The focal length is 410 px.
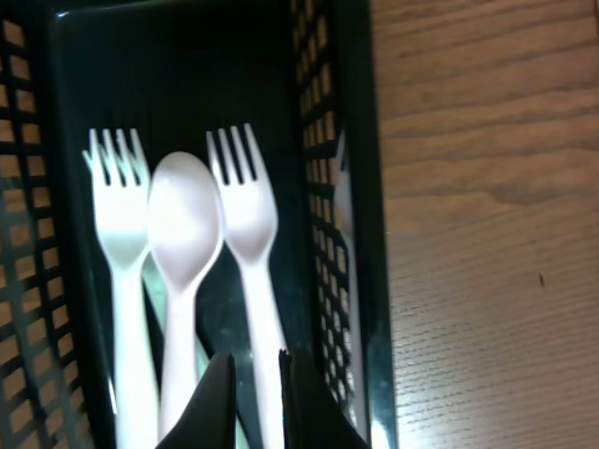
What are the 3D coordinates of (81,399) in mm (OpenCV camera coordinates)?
(-98, 79, 174)

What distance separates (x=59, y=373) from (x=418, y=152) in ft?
0.592

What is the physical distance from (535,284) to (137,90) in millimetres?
200

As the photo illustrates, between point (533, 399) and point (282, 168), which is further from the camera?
point (533, 399)

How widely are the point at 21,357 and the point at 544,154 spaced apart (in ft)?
0.756

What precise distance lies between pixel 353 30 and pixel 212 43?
0.095 metres

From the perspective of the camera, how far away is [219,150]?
0.174 m

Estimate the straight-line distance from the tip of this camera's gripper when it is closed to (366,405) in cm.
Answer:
3.4

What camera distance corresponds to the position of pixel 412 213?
186 mm

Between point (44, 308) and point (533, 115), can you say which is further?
point (533, 115)

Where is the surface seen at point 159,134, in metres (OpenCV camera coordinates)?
(-0.062, -0.040, 0.173)

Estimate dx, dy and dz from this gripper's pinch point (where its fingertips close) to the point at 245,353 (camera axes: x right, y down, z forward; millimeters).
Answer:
(-18, 26, 92)

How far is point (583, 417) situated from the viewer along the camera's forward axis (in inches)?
8.04

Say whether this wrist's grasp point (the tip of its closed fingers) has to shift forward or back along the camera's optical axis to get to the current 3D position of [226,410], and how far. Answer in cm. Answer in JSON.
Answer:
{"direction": "back", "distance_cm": 3.0}

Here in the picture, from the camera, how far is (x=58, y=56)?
0.167m

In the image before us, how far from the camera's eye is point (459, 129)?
7.16 inches

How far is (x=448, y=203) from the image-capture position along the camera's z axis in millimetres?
186

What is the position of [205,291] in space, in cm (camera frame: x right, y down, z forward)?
(-4.3, 3.0, 18.2)

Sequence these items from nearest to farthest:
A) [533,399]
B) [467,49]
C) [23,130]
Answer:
[23,130] → [467,49] → [533,399]

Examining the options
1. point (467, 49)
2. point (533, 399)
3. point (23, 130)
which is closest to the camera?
point (23, 130)

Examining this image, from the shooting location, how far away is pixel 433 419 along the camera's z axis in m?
0.201

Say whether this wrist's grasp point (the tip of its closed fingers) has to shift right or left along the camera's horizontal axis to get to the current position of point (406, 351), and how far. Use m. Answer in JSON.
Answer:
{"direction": "right", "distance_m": 0.057}

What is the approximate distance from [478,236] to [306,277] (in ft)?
0.264

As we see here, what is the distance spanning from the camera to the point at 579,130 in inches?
7.27

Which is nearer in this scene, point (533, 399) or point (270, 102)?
point (270, 102)

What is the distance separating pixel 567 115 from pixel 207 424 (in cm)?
19.6

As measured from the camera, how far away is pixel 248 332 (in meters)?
0.185
